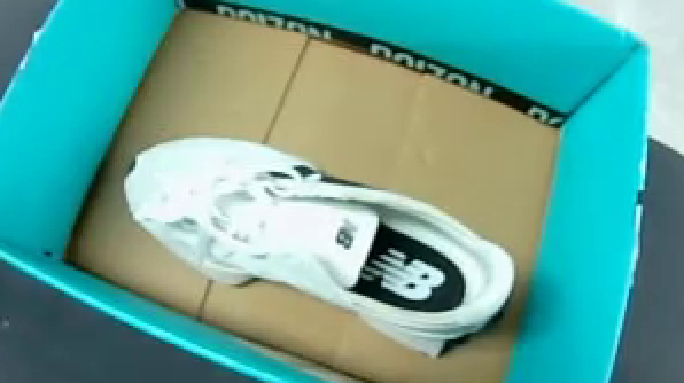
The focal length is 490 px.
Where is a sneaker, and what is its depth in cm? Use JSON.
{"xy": [242, 212], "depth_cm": 31.2}
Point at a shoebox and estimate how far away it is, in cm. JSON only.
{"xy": [400, 67], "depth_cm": 42.0}
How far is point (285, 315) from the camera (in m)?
0.382
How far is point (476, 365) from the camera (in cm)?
37.1
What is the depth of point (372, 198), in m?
0.306
